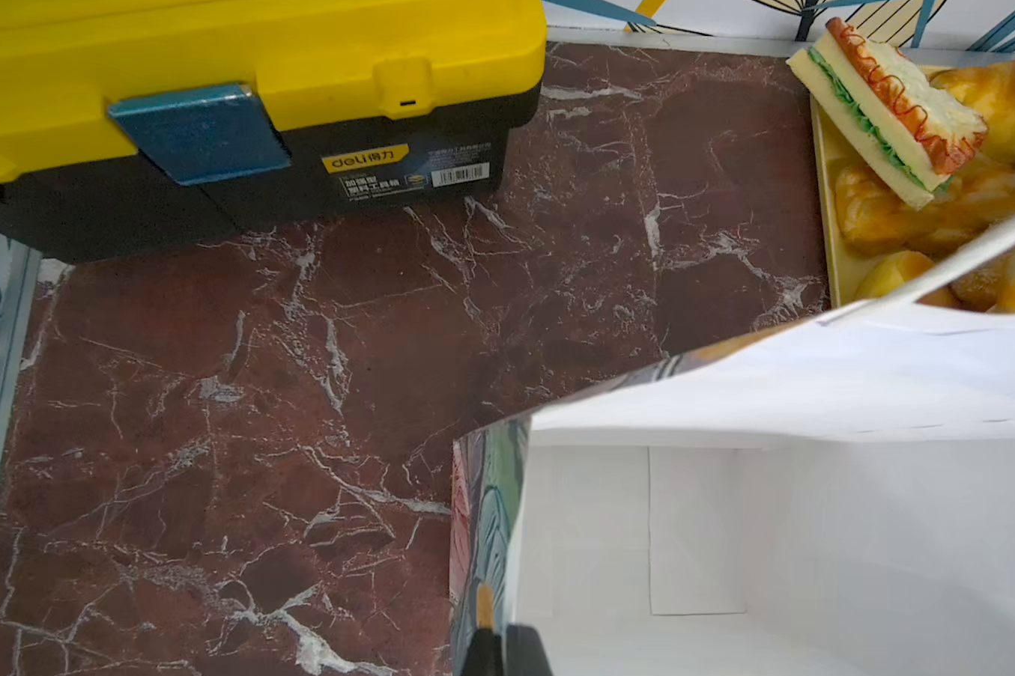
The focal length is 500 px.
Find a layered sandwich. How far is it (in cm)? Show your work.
Location: (910, 128)
Endpoints: (821, 37), (955, 171)
Span in pixels = sqrt((955 - 821)^2 + (171 - 37)^2) = 190 px
Actual span: about 14.0 cm
Distance from the camera = focal length * actual span / span in pixels = 500 * 14.0 / 190 = 36.8 cm
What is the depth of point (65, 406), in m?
0.356
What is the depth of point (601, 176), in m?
0.413
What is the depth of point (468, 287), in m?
0.389
